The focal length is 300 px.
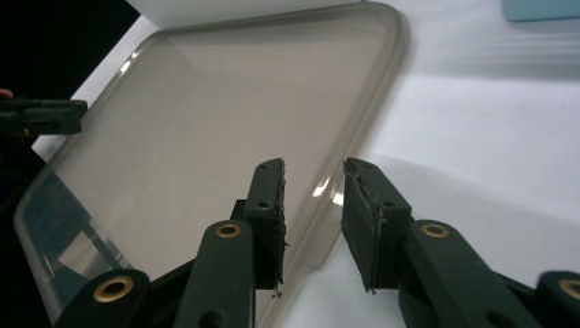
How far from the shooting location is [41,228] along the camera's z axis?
0.811ft

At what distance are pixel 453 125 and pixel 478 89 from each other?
0.018 metres

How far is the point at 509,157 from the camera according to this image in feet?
0.322

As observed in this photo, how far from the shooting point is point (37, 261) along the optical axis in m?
0.224

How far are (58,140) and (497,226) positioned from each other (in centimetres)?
41.5

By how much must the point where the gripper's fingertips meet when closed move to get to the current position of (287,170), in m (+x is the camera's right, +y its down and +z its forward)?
(-0.009, -0.004, 0.031)

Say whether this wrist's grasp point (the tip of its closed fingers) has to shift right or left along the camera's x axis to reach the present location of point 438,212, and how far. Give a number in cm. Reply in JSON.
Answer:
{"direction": "right", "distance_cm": 4.2}

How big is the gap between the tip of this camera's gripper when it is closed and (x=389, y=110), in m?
0.051

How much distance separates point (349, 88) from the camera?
0.148m

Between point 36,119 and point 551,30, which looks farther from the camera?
point 36,119

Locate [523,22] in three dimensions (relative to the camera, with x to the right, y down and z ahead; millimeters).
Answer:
(94, -57, 119)

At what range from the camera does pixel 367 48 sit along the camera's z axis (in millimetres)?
155

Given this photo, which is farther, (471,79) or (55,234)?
(55,234)

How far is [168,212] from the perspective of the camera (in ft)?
0.572

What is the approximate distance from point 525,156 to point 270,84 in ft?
0.439

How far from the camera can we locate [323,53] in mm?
172

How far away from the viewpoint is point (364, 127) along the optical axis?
0.437 ft

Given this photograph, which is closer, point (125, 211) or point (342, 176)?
point (342, 176)

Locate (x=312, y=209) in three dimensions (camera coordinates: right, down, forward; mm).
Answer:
(10, 19, 124)

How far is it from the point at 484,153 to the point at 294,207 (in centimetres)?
7.4

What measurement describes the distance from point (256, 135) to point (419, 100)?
0.085 metres

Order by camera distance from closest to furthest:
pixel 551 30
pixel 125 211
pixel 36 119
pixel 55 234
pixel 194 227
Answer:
1. pixel 551 30
2. pixel 194 227
3. pixel 125 211
4. pixel 55 234
5. pixel 36 119

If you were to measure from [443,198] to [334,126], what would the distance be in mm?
58

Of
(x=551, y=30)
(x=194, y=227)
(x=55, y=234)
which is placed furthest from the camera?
(x=55, y=234)

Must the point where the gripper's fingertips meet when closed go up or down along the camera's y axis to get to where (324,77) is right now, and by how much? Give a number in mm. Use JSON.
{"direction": "up", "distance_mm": 54}

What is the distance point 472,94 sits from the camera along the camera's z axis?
0.115 metres

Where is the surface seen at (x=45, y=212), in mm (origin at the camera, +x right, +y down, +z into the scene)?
(-214, 43, 259)
